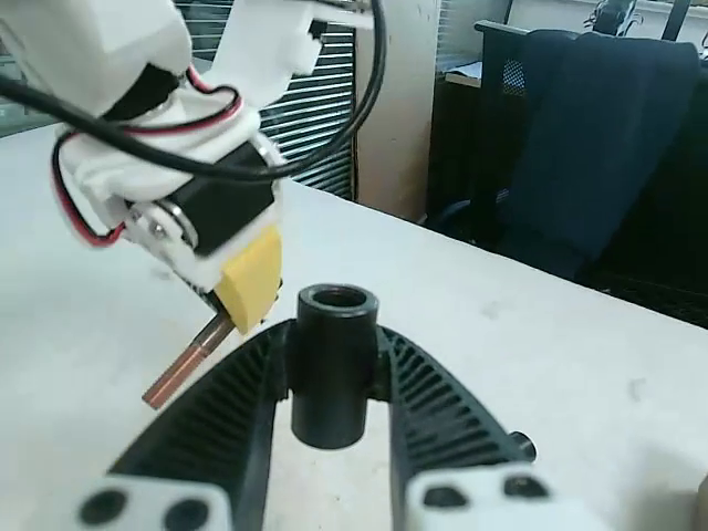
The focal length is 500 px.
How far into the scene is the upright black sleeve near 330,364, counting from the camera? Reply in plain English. Close to 11.9 centimetres.
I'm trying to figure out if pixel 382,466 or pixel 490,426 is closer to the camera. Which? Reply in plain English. It looks like pixel 490,426 is nearer.
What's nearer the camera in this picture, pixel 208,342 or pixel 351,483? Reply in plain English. pixel 208,342
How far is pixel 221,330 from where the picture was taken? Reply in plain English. Close to 20.7 centimetres.
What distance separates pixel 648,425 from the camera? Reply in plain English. Estimated at 31.8 centimetres.
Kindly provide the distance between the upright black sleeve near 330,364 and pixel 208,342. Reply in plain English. I get 10.4 centimetres.
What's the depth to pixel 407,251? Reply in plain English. Pixel 407,251 sits about 51.7 centimetres away.
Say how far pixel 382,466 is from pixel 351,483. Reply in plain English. My estimate is 2.2 centimetres.
